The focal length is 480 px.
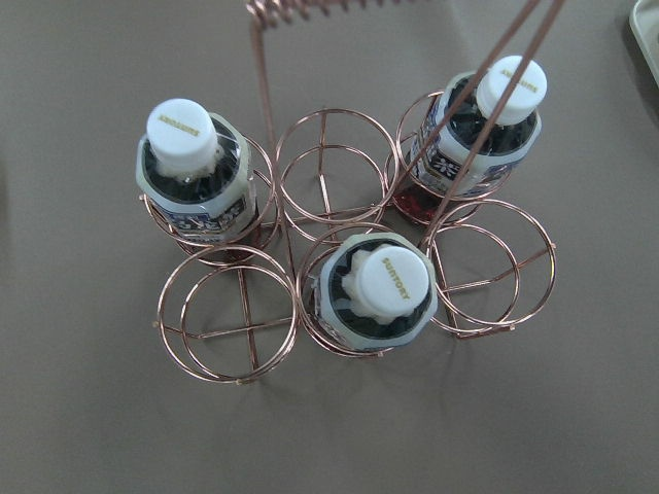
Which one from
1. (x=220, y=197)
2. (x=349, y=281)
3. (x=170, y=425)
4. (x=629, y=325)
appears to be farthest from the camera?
(x=629, y=325)

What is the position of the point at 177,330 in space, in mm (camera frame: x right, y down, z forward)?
(-120, 64, 378)

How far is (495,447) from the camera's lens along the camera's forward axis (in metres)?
0.395

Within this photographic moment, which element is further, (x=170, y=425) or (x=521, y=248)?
(x=521, y=248)

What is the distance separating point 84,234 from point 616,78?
545mm

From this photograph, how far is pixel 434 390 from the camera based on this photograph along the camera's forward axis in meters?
0.404

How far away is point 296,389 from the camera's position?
0.399m

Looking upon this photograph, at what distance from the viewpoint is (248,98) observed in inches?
18.47

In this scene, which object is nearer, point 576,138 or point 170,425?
point 170,425

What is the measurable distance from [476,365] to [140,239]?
0.314 meters

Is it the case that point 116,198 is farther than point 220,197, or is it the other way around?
point 116,198

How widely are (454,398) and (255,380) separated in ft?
0.549

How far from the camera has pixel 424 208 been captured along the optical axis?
371mm

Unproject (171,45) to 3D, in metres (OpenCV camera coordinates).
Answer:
(-0.159, -0.205, 0.480)

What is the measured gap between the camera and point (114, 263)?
1.374 ft

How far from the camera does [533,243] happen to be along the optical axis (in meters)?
0.444

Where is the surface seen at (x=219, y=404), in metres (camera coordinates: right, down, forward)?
(-0.090, 0.127, 0.393)

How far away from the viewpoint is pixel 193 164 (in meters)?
0.230

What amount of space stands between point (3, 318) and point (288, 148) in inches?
11.33

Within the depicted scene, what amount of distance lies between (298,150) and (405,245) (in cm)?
24.0

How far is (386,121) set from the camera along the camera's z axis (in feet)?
1.541

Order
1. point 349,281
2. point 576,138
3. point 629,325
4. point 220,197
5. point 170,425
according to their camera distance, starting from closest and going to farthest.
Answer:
point 349,281
point 220,197
point 170,425
point 629,325
point 576,138

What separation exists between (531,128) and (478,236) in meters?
0.181
